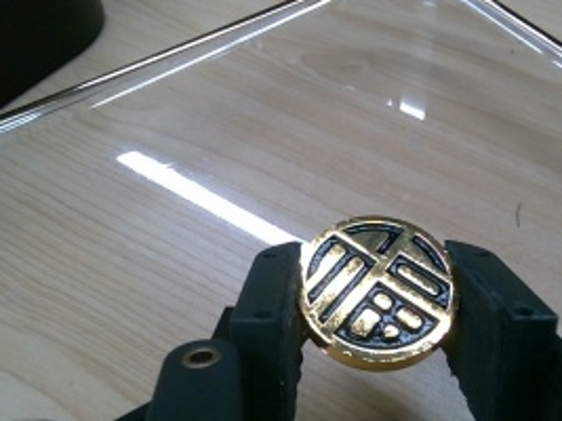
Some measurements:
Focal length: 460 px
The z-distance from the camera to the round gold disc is 8.1 centimeters.
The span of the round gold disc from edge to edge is 2.8 centimeters.
